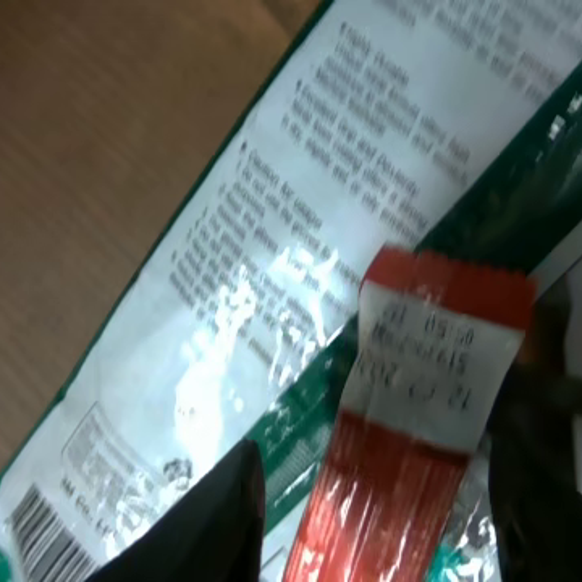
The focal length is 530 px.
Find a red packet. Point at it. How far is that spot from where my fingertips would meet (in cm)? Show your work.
Where the fingertips would meet: at (364, 481), depth ≈ 9.5 cm
Red packet: at (443, 307), depth ≈ 9.0 cm
Ahead = object depth - fingertip depth = 9.0 - 9.5 = -0.5 cm
Right of the fingertips ≈ 1.4 cm
Down from the fingertips ≈ -3.2 cm
Straight-line distance = sqrt(ahead^2 + right^2 + down^2) = sqrt((-0.5)^2 + 1.4^2 + (-3.2)^2) = 3.5 cm
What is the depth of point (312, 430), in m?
0.119
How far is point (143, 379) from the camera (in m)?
0.134
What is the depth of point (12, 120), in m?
0.170
